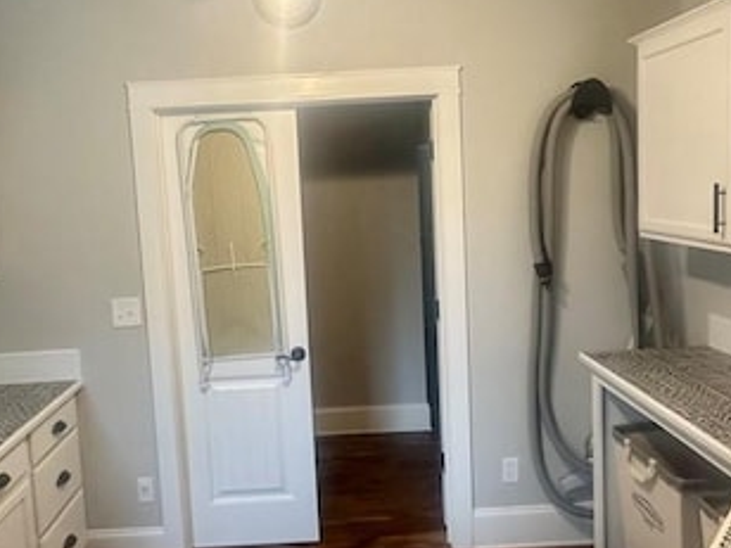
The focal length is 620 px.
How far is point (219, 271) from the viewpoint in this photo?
112 inches

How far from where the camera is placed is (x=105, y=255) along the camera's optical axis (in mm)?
2599

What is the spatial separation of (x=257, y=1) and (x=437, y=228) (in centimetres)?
122

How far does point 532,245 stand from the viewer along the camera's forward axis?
106 inches

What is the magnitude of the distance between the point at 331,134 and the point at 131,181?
1.68 meters

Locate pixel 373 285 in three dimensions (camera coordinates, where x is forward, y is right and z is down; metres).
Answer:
(4.28, 0.04, 0.07)

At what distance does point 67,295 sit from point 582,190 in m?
2.25

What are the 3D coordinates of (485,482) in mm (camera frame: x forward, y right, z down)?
(2866, 516, 914)

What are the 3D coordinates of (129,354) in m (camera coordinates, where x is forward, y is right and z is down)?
(2.67, -1.04, 0.34)

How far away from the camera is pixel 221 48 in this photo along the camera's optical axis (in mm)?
2485

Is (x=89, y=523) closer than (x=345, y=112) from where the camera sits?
Yes

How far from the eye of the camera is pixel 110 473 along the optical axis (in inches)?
108

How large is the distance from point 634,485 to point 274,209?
5.77 ft

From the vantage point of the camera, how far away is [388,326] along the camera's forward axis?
431cm

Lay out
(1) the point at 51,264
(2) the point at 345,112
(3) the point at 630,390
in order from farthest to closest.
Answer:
(2) the point at 345,112 → (1) the point at 51,264 → (3) the point at 630,390

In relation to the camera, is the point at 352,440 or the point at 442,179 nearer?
the point at 442,179

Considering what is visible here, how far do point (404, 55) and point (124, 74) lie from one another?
1167 millimetres

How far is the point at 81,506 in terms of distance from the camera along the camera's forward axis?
8.67 ft

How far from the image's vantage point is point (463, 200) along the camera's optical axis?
265 centimetres

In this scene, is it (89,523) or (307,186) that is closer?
(89,523)

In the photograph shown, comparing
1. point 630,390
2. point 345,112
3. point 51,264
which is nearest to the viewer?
point 630,390

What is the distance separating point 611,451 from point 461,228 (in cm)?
104

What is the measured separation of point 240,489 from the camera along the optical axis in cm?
296
